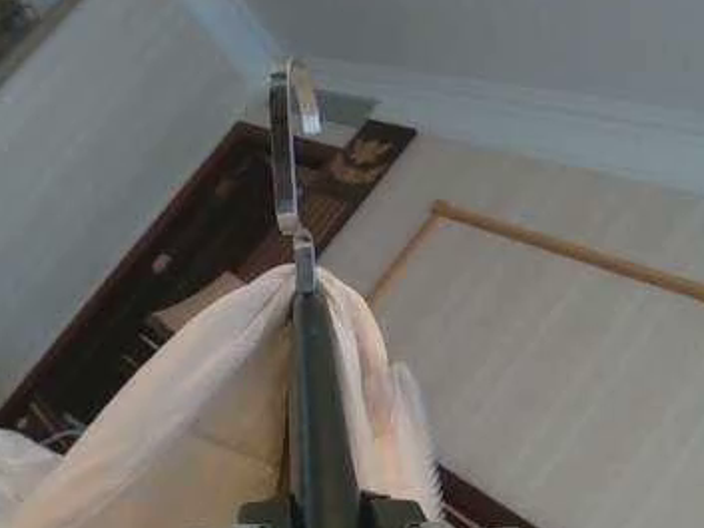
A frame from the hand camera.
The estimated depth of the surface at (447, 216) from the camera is 2.80 m.
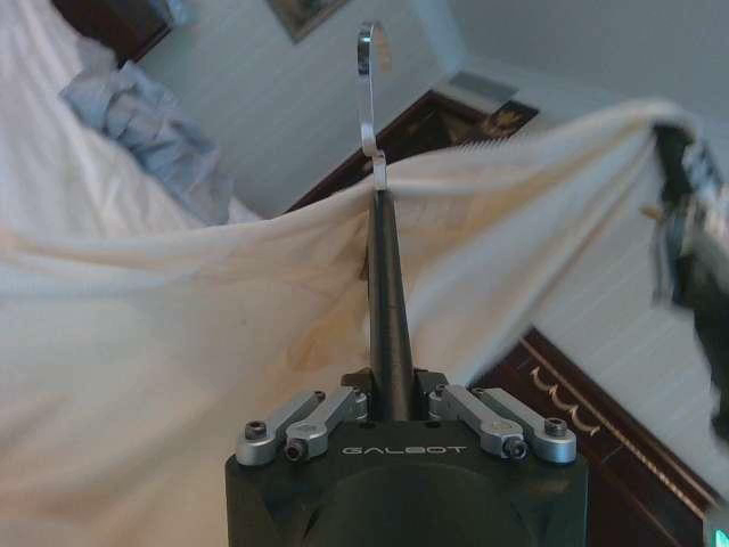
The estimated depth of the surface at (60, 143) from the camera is 0.62 m.
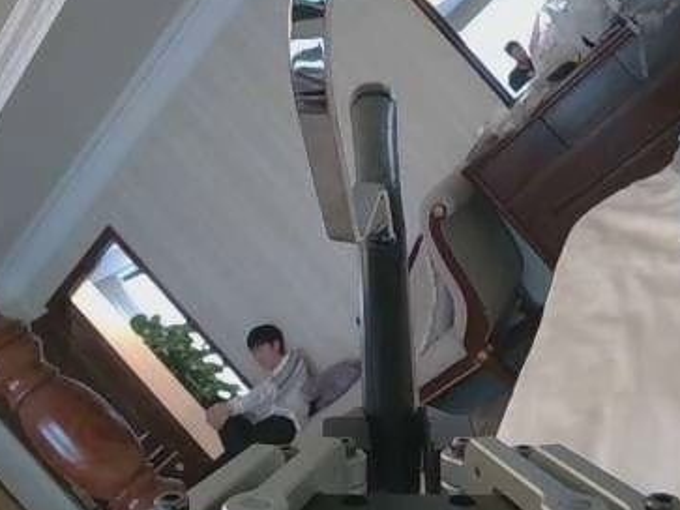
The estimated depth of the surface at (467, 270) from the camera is 2.94 m.
